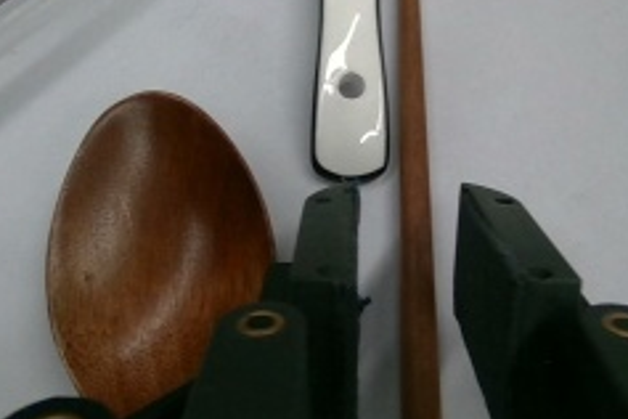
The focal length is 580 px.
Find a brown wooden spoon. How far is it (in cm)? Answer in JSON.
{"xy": [160, 232], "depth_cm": 10.9}
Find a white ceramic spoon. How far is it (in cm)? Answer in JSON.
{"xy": [351, 57], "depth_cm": 13.2}
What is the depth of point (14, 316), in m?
0.113
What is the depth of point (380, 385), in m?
0.109
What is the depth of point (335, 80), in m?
0.130
